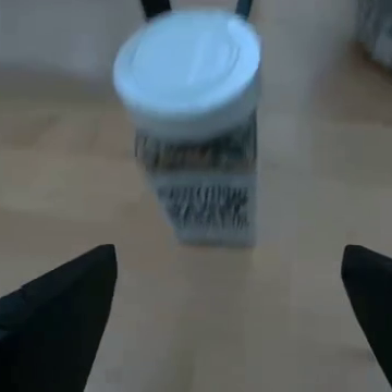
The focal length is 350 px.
Q: From the bottle at pixel x=190, y=121, how far is the spot at x=316, y=227? No need to be exact.
A: 5 inches.
Q: Depth estimate for the bottle at pixel x=190, y=121, please. No need to be exact.
A: 4 inches.
Q: Has the spot at x=15, y=184 got more than 20 inches of space between it and the camera? (yes/no)
A: No.
Q: camera to the spot at x=345, y=227 distance pls
No need to be exact.
A: 7 inches.
Q: Checking: how far is the spot at x=175, y=98 from my camera right now? No need to be exact.
A: 4 inches.
